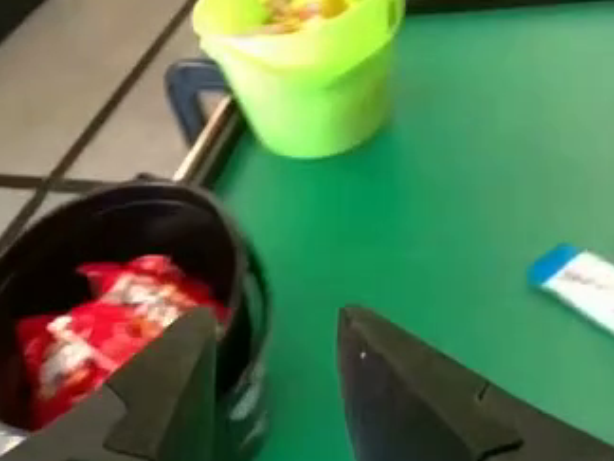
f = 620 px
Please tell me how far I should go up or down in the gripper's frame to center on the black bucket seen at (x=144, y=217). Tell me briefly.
You'd move 5.3 centimetres down.
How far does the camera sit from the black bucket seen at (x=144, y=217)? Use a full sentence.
Seen from the camera, the black bucket lies at a depth of 33.5 centimetres.
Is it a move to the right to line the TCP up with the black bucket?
No.
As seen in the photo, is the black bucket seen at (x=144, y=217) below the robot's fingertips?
No.
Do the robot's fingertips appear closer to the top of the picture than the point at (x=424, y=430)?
Yes.
